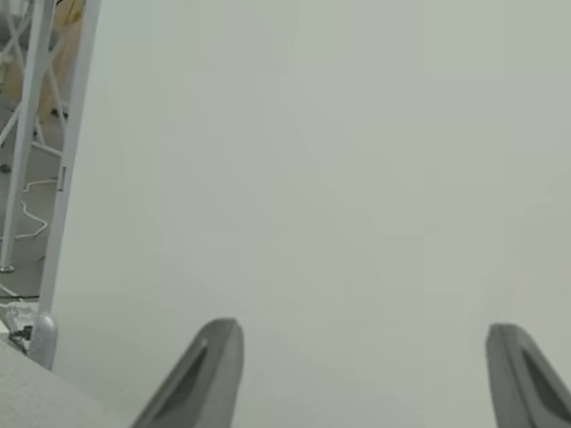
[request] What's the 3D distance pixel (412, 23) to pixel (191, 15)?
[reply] 0.262 m
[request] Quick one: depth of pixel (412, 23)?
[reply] 0.560 m
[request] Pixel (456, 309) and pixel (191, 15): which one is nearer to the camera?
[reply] Pixel (456, 309)
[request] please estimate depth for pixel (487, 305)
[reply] 0.527 m
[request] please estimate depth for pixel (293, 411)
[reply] 0.652 m
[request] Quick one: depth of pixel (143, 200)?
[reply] 0.765 m
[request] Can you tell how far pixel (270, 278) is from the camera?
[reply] 0.660 m
